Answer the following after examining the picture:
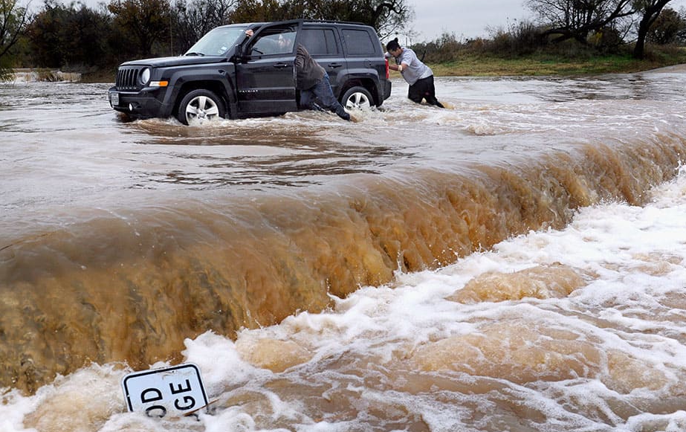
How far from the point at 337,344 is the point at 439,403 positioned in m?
0.89

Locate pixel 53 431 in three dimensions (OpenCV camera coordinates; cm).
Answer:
(-127, 95, 288)

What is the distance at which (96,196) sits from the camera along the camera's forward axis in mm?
5024

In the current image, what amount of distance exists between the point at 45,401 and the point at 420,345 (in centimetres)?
201

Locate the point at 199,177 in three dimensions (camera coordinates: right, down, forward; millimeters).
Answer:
(-1308, -353, 5986)

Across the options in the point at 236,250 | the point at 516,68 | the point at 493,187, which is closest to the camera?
the point at 236,250

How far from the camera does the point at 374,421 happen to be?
10.0ft

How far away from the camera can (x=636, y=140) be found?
9.22m

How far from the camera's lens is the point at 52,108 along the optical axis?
15658 mm

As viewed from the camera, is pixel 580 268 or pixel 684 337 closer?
pixel 684 337

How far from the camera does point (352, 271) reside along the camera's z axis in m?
4.71

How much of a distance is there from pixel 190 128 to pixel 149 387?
729cm

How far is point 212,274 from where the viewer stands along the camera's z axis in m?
3.94

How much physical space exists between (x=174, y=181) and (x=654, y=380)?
410 cm

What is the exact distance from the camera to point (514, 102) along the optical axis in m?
17.5

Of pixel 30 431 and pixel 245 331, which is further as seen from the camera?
pixel 245 331

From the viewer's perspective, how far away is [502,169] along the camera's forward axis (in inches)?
264

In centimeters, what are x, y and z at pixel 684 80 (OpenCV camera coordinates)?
(1446, -573, 2768)

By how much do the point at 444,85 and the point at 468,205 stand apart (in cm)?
2170

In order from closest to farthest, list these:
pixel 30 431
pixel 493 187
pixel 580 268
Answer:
pixel 30 431 < pixel 580 268 < pixel 493 187

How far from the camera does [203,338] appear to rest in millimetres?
3742

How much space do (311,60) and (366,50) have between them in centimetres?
169

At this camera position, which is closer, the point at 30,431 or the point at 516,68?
the point at 30,431
